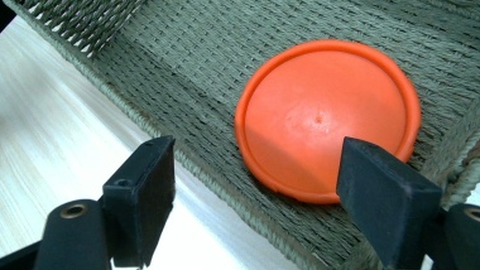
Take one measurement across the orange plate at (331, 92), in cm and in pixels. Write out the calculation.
True size: about 14.8 cm
Edge pixels: (246, 165), (401, 71)
Size in pixels = sqrt((401 - 246)^2 + (165 - 71)^2) = 181 px
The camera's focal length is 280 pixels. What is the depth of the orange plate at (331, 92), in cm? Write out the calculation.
Depth = focal length * true size / size in pixels = 280 * 14.8 / 181 = 22.9 cm
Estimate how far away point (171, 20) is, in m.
0.352
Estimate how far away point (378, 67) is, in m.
0.234
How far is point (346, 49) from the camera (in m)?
0.246
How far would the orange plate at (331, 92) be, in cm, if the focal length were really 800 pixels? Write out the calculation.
Depth = focal length * true size / size in pixels = 800 * 14.8 / 181 = 65.4 cm
